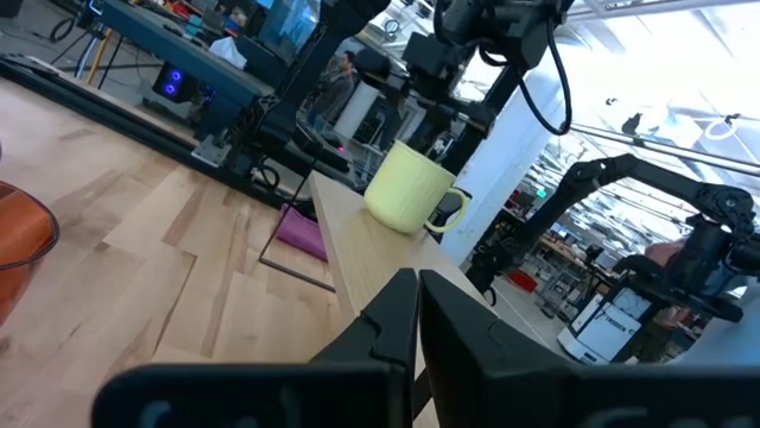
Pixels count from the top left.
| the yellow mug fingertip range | 34.3 cm |
